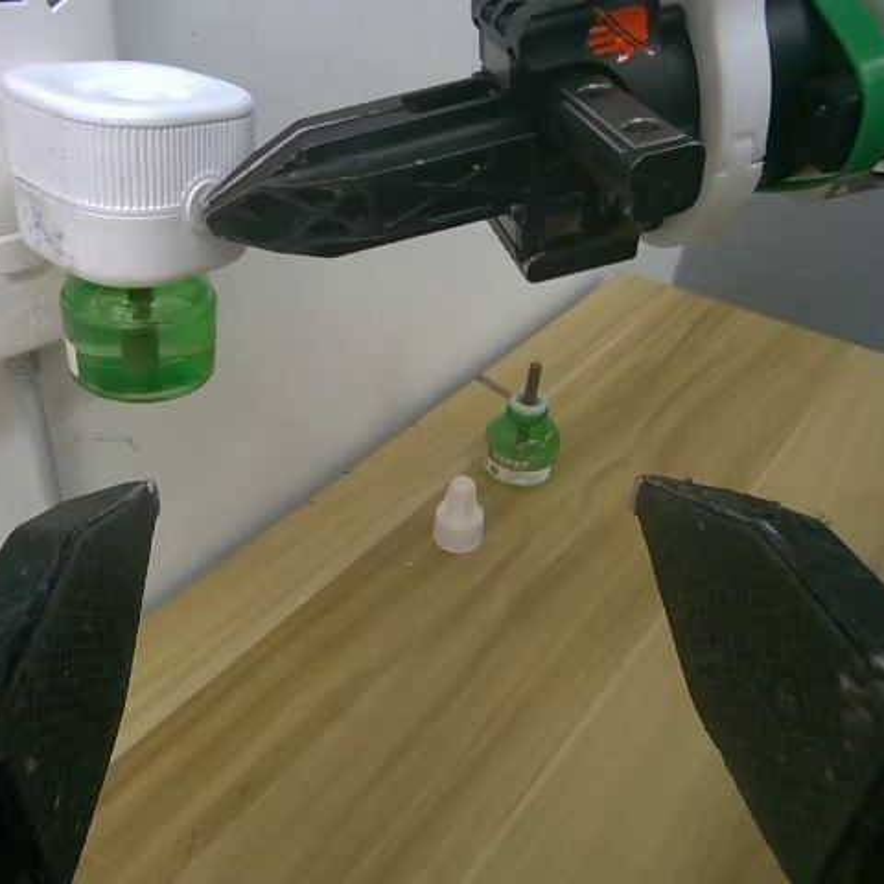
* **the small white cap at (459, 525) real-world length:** 0.043m
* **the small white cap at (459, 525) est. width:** 0.025m
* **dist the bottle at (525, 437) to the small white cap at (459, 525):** 0.069m
